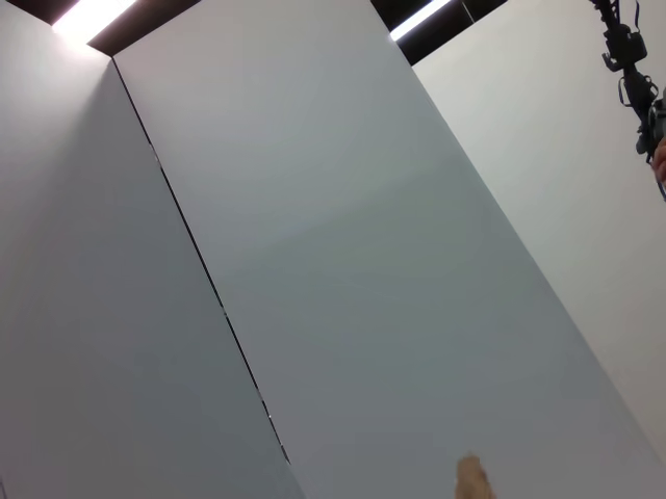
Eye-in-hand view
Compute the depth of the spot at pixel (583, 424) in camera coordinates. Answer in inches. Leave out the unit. 29.9
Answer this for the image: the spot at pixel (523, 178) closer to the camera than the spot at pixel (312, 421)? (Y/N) N.
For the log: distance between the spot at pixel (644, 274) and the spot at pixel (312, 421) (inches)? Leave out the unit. 95.4
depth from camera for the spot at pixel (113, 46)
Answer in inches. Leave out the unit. 145.1
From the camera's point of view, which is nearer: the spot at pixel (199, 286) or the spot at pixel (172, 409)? spot at pixel (172, 409)
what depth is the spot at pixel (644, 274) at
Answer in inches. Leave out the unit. 111.3
